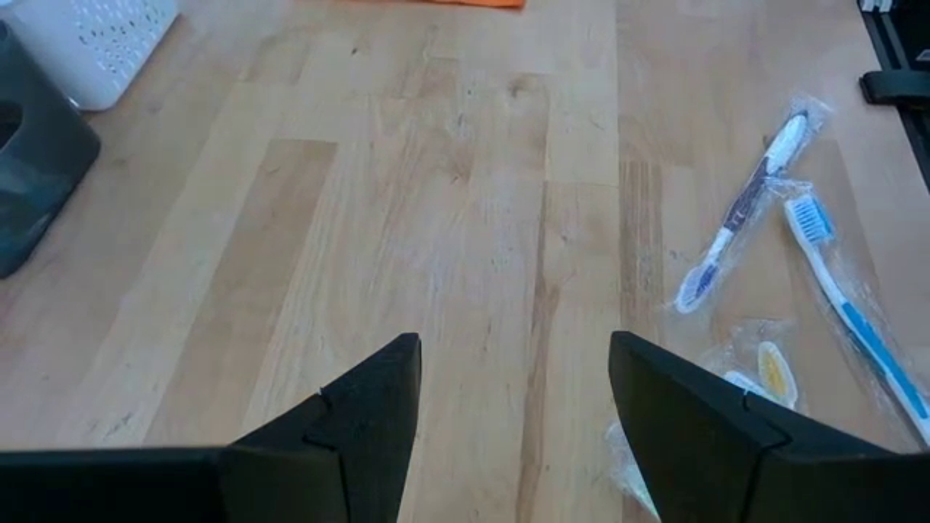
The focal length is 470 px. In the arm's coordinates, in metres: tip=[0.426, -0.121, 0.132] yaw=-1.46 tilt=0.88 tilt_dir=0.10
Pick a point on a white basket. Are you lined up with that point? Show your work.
White basket: at (92, 38)
Where the gripper would land, going straight down: (489, 447)
Offset right in the image ≈ -0.260 m
Offset up in the image ≈ 0.248 m
Image right, in the arm's axes = (cos(yaw), sin(yaw)) = (cos(-1.46), sin(-1.46)) = (0.111, -0.994)
Image up, in the arm's axes = (-sin(yaw), cos(yaw)) = (0.994, 0.111)
Move = offset right × image right + offset up × image up = -0.260 × (0.111, -0.994) + 0.248 × (0.994, 0.111) = (0.218, 0.286) m
Target = tip + move = (0.426, -0.121) + (0.218, 0.286) = (0.644, 0.165) m
Distance to move = √(0.218² + 0.286²) = 0.360 m
Lined up (within 0.02 m)? 0.360 ≥ 0.02, so no
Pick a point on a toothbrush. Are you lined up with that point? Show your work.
Toothbrush: at (782, 150)
Where the gripper would land, going straight down: (489, 447)
Offset right in the image ≈ 0.188 m
Offset up in the image ≈ 0.173 m
Image right, in the arm's axes = (cos(yaw), sin(yaw)) = (cos(-1.46), sin(-1.46)) = (0.111, -0.994)
Image up, in the arm's axes = (-sin(yaw), cos(yaw)) = (0.994, 0.111)
Move = offset right × image right + offset up × image up = 0.188 × (0.111, -0.994) + 0.173 × (0.994, 0.111) = (0.193, -0.168) m
Target = tip + move = (0.426, -0.121) + (0.193, -0.168) = (0.619, -0.289) m
Distance to move = √(0.193² + (-0.168)²) = 0.256 m
Lined up (within 0.02 m)? 0.256 ≥ 0.02, so no
